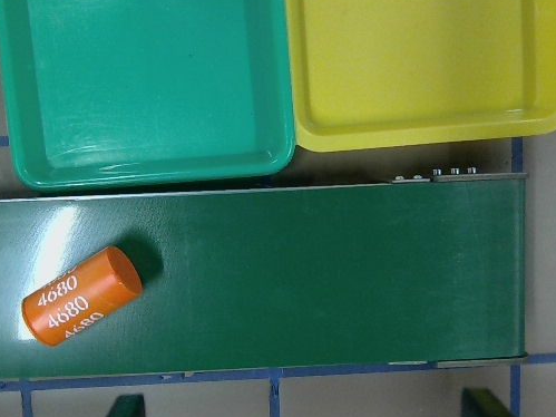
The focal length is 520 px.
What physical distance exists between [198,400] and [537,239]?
0.367m

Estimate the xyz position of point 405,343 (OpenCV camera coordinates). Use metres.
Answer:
(0.108, 0.115, 0.440)

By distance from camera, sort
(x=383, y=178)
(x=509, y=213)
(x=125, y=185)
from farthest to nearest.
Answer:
(x=383, y=178)
(x=125, y=185)
(x=509, y=213)

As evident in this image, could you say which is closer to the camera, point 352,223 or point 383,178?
point 352,223

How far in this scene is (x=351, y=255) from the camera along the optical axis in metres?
0.432

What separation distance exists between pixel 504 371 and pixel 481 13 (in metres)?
0.345

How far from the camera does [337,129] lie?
1.554ft

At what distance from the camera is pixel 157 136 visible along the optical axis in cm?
47.8

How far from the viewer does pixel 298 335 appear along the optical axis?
43.7cm

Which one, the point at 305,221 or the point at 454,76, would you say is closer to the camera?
the point at 305,221

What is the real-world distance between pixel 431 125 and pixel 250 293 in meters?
0.223

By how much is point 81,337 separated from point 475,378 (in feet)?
1.234

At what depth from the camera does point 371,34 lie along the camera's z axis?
47.7cm

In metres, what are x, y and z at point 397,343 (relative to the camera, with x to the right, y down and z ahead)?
(0.101, 0.115, 0.440)

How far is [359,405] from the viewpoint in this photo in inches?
20.15

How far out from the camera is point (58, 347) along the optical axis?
1.434ft

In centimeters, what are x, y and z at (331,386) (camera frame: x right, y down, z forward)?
(5.3, 17.6, 50.9)

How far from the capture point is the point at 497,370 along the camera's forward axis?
0.513 metres

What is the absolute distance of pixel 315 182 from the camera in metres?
0.492

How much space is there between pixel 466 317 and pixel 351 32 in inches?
10.73

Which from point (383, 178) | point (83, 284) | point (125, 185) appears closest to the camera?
point (83, 284)

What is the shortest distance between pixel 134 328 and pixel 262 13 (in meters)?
0.298

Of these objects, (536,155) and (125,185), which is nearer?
(125,185)
